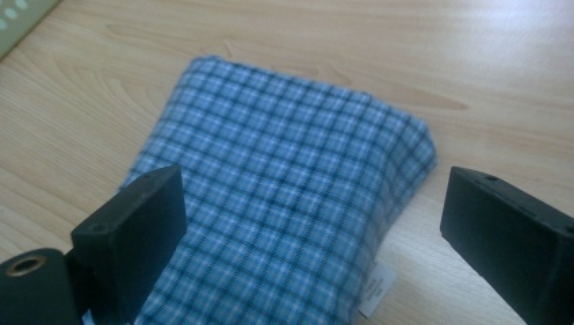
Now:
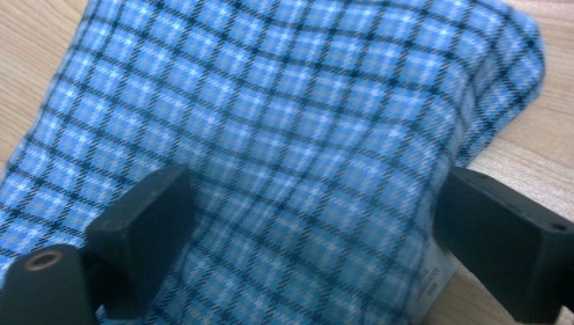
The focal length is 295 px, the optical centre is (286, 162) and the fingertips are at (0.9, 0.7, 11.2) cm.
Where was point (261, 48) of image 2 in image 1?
[267, 130]
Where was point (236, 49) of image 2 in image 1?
[251, 131]
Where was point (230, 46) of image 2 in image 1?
[248, 129]
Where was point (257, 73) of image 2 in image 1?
[264, 144]
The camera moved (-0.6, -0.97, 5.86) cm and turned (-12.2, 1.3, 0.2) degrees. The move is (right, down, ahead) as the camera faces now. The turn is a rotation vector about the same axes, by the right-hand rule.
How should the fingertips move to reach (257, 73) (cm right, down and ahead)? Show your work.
In image 1: (264, 144)
Lens distortion: small
Without the rotation = (264, 144) rotated by (12.2, -1.3, -0.2) degrees = (256, 79)
Shift in y = 79 − 73 = 6 px, too small to triangulate
Depth by eye ≈ 11.9 cm
Right of the camera = (x − centre x) × depth ÷ focal length = (257 − 286) × 11.9 ÷ 295 = -1.2 cm
Down from the camera = (y − centre y) × depth ÷ focal length = (73 − 162) × 11.9 ÷ 295 = -3.6 cm
Offset = (right, down, depth) − fingertips = (-1.2, -3.6, 11.9) − (0.9, 0.7, 11.2) = (-2.1, -4.3, 0.7) cm
Is that point where the fingertips would close? no
